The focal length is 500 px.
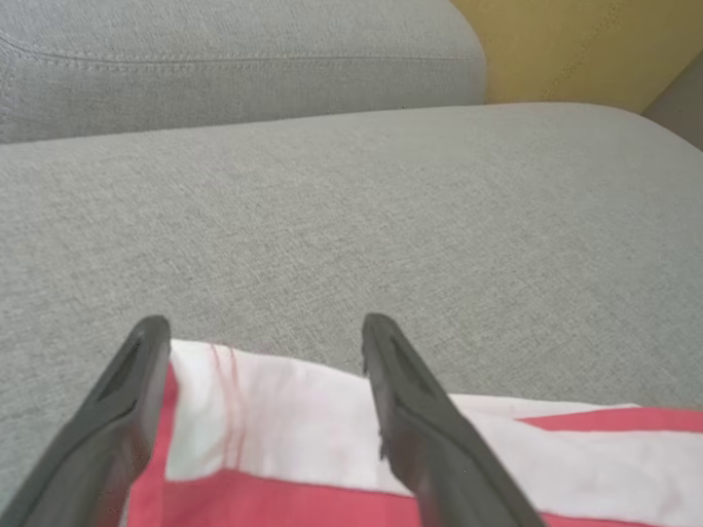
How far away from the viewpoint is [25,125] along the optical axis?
0.30 metres

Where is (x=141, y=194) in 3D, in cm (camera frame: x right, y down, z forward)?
(-8.4, -2.8, 19.4)

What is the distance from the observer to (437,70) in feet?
1.78

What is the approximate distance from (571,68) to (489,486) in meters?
0.66

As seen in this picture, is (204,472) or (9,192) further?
(9,192)

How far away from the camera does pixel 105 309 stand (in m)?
0.15

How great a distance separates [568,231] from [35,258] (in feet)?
0.85

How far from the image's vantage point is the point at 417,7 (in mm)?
555

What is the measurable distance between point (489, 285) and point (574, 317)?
0.04 metres

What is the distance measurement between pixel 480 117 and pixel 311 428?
317 millimetres

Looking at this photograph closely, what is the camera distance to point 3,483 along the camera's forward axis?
10.4 cm

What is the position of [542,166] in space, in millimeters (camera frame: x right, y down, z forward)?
(119, -61, 346)

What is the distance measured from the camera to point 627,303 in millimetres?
264

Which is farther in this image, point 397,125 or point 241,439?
point 397,125

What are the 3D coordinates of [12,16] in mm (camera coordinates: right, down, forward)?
(-217, -162, 297)

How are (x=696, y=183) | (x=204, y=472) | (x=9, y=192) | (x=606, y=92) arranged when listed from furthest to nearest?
(x=606, y=92) → (x=696, y=183) → (x=9, y=192) → (x=204, y=472)

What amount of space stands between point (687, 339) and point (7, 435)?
0.29 m

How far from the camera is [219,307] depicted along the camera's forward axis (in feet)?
0.54

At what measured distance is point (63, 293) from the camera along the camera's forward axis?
14.5 cm

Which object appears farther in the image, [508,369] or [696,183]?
[696,183]

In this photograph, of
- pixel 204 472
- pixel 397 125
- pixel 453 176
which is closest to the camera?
pixel 204 472

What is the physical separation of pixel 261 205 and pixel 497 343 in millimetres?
110

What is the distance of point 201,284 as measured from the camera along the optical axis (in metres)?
0.17
